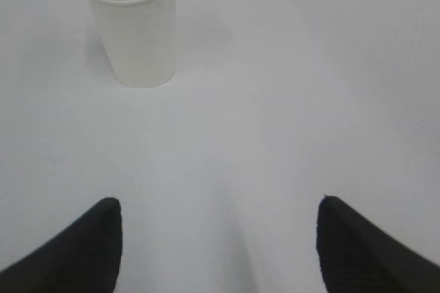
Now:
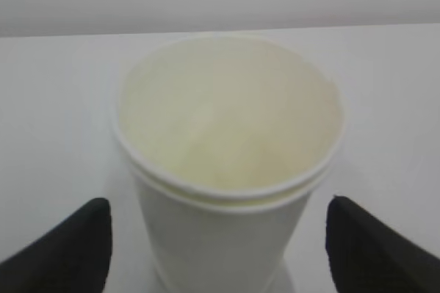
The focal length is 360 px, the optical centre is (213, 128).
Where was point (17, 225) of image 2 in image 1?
[42, 63]
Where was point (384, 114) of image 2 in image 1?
[251, 2]
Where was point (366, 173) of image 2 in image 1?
[229, 31]
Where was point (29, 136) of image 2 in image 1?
[38, 27]
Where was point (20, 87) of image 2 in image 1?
[27, 3]
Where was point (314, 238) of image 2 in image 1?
[194, 58]
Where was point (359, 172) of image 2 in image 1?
[226, 31]
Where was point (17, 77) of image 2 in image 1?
out of view
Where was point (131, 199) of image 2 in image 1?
[99, 50]
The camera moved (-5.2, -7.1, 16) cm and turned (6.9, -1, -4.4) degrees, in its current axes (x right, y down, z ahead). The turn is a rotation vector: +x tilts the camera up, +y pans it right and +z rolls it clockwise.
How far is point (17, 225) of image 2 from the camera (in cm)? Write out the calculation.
In image 1: (42, 63)
Lens distortion: small
Corrected for the turn = (42, 63) rotated by (-6.9, 1, 4.4) degrees = (56, 95)
Shift in y = 95 − 225 = -130 px
Pixels from centre = 95 − 128 = -33 px
Depth = (focal length × move down − pixels from centre × move ahead) / shift = (360 × (-7.1) − (-33) × 16) / (-130) = (-2556 − (-528)) / (-130) = -2028 / (-130) = 15.6 cm
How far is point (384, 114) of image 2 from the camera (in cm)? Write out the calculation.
In image 1: (251, 2)
Lens distortion: small
Corrected for the turn = (251, 2) rotated by (-6.9, 1, 4.4) degrees = (264, 52)
Shift in x = 264 − 384 = -120 px
Pixels from centre = 264 − 213 = 51 px
Depth = (focal length × move right − pixels from centre × move ahead) / shift = (360 × (-5.2) − 51 × 16) / (-120) = (-1872 − 816) / (-120) = -2688 / (-120) = 22.4 cm
